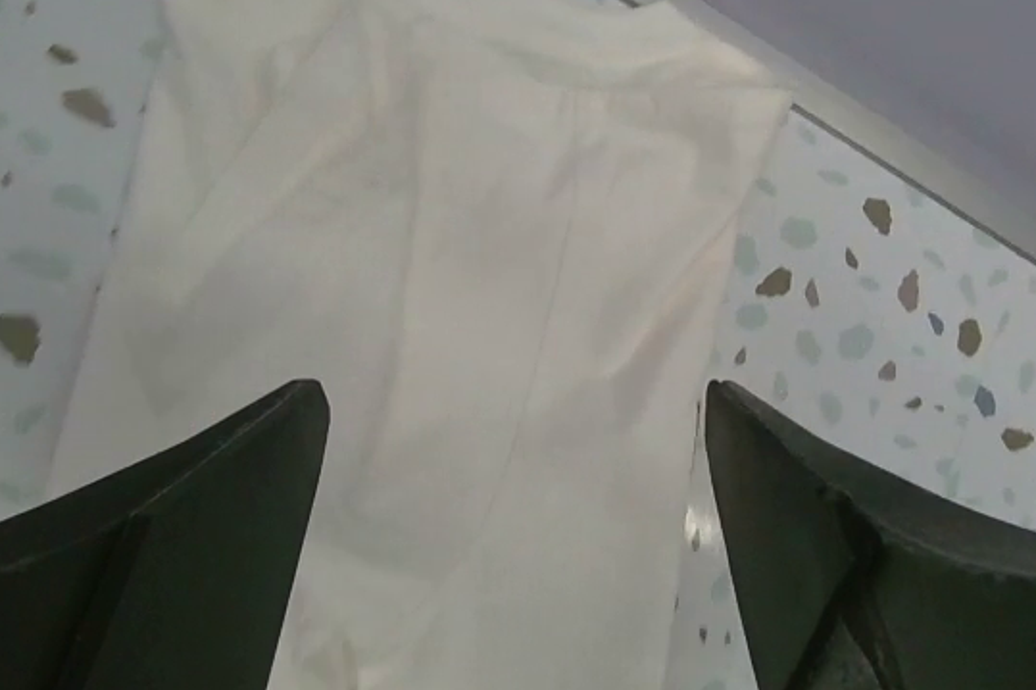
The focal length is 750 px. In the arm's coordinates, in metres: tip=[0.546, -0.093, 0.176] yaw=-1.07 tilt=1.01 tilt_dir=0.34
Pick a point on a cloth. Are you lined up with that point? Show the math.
Cloth: at (441, 191)
Going straight down, the gripper lands at: (433, 393)
Offset right in the image ≈ 0.001 m
Offset up in the image ≈ 0.084 m
Image right, in the arm's axes = (cos(yaw), sin(yaw)) = (cos(-1.07), sin(-1.07)) = (0.480, -0.877)
Image up, in the arm's axes = (-sin(yaw), cos(yaw)) = (0.877, 0.480)
Move = offset right × image right + offset up × image up = 0.001 × (0.480, -0.877) + 0.084 × (0.877, 0.480) = (0.074, 0.039) m
Goal = tip + move = (0.546, -0.093) + (0.074, 0.039) = (0.620, -0.054) m
Distance to move = √(0.074² + 0.039²) = 0.084 m
Lined up (within 0.02 m)? 0.084 ≥ 0.02, so no
